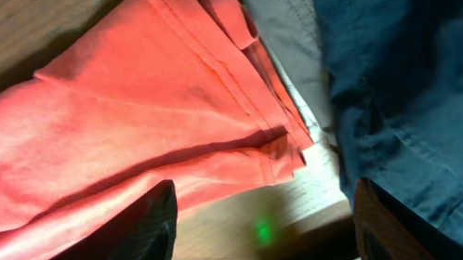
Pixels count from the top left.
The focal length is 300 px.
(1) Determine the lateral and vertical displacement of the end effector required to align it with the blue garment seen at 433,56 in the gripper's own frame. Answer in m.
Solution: Shift 0.080 m to the right and 0.028 m up.
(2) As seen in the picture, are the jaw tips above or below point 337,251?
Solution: In the picture, the jaw tips are above point 337,251.
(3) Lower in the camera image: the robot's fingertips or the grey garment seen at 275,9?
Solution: In the camera image, the robot's fingertips appear lower than the grey garment seen at 275,9.
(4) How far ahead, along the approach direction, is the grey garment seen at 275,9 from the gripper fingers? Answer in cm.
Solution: 8.8 cm forward.
